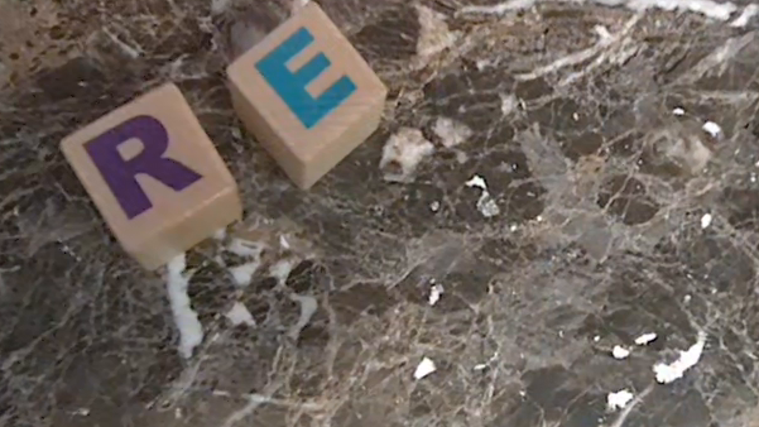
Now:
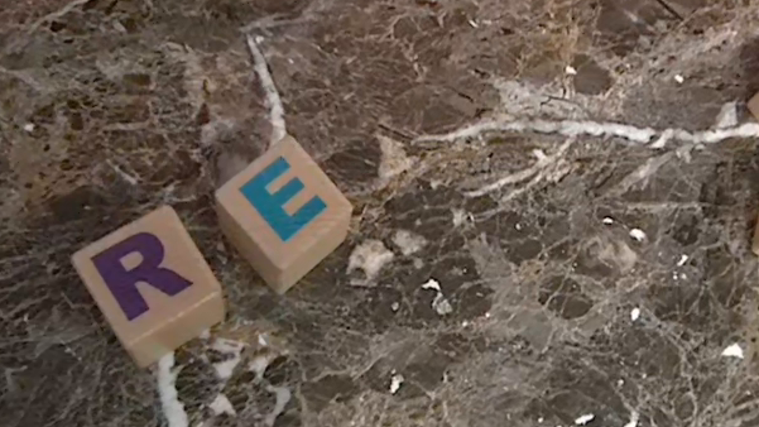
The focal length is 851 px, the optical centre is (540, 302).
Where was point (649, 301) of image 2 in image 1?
[723, 206]
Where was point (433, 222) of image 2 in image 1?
[479, 110]
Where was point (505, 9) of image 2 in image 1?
out of view
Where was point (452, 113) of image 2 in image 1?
out of view
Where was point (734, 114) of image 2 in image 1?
out of view
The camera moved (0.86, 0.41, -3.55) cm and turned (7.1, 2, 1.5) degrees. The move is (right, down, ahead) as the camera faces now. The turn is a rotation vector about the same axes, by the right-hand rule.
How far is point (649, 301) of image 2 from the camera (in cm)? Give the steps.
Same point in image 1: (723, 206)
Lens distortion: small
With the camera's turn undone = (723, 206) rotated by (-7.1, -2, -1.5) degrees = (690, 308)
Shift in x = 690 − 649 = 41 px
Pixels from centre = 690 − 540 = 150 px
Depth = (focal length × move right − pixels from centre × move ahead) / shift = (851 × 0.86 − 150 × (-3.55)) / 41 = (731.86 − (-532.5)) / 41 = 1264.36 / 41 = 30.8 cm
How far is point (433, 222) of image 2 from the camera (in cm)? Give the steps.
Same point in image 1: (479, 110)
Lens distortion: small, but non-square pixels can throw off triangulation
Depth by eye ≈ 29.7 cm
